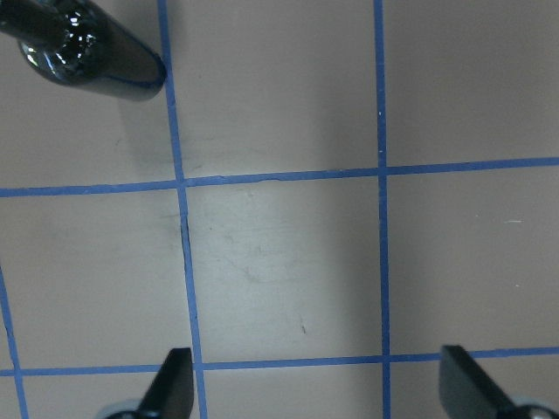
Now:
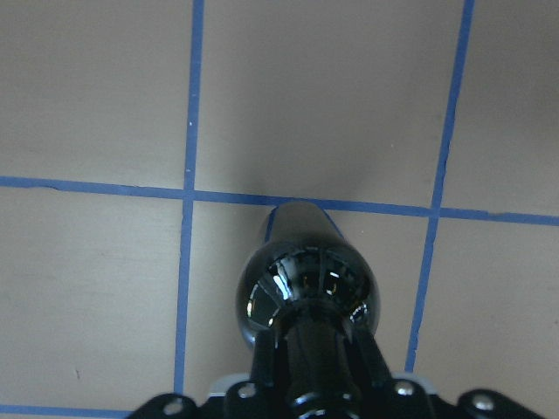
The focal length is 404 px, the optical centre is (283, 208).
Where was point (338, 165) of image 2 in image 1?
[503, 129]
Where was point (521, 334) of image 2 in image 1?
out of view
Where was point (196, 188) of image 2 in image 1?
[388, 164]
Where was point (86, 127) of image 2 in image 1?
[299, 128]
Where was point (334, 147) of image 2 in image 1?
[499, 116]
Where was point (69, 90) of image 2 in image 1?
[284, 101]
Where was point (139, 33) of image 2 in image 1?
[335, 49]
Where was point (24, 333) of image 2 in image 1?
[258, 299]
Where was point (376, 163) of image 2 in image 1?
[534, 124]
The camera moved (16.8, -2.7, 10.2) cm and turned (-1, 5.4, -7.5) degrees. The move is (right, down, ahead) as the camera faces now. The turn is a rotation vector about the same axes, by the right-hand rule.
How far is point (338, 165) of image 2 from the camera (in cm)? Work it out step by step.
Match in image 1: (503, 129)
Lens distortion: small
With the camera's turn undone = (503, 129) rotated by (1, -5.4, 7.5) degrees = (465, 151)
Parallax in x = 465 - 338 = 127 px
Pixels from centre = 465 - 283 = 182 px
Depth = (focal length * move right - pixels from centre * move ahead) / parallax = (404 * 16.8 - 182 * 10.2) / 127 = (6787.2 - 1856.4) / 127 = 4930.8 / 127 = 38.8 cm
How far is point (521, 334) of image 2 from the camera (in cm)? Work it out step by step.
Match in image 1: out of view, so can't triangulate
Estimated depth ≈ 42.8 cm
